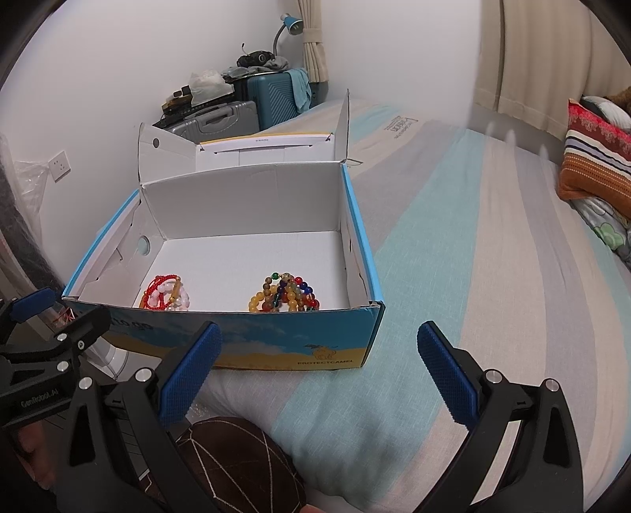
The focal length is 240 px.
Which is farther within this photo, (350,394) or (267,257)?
(267,257)

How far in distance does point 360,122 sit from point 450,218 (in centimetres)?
70.4

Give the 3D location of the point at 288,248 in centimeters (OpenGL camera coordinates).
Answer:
(-5.2, 1.4, -36.8)

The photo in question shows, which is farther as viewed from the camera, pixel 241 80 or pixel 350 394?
pixel 241 80

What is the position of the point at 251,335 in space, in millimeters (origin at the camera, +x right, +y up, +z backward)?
(-55, -60, -175)

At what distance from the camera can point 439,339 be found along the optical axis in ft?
0.284

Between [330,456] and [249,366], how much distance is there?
125 mm

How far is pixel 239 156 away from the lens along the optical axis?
0.520 m

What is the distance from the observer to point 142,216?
0.321 metres

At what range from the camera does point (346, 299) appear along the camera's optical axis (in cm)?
29.9

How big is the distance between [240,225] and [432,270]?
0.305m

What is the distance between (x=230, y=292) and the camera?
0.307 metres

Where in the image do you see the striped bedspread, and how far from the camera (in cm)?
[454,237], 38.3 cm

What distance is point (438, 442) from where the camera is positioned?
167mm

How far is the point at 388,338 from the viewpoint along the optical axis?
0.847 feet

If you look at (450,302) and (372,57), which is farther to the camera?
(372,57)

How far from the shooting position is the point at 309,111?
42.01 inches

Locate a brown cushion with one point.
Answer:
[241, 462]

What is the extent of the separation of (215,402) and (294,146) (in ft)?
1.719
